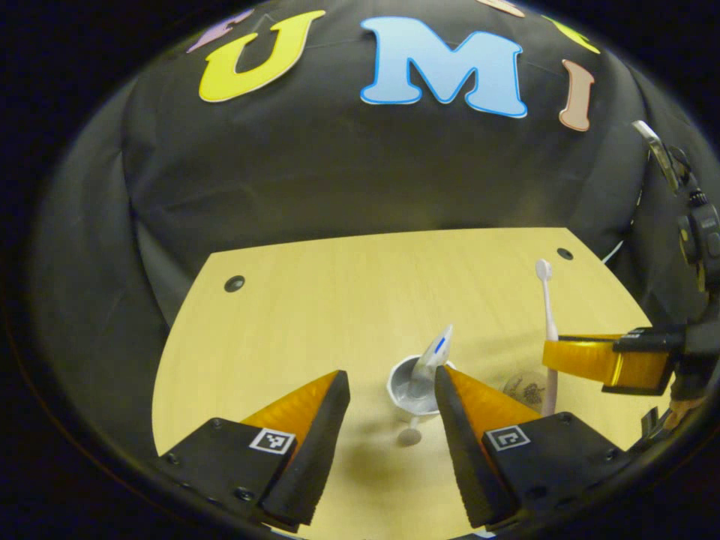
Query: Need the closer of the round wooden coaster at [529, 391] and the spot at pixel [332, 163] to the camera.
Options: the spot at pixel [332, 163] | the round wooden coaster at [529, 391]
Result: the round wooden coaster at [529, 391]
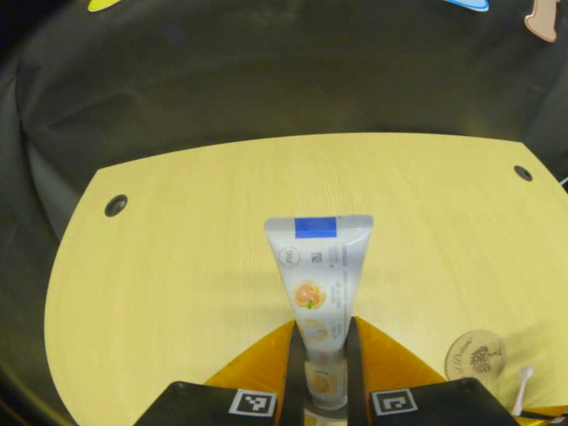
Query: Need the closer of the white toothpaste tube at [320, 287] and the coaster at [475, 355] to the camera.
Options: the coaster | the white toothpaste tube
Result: the white toothpaste tube
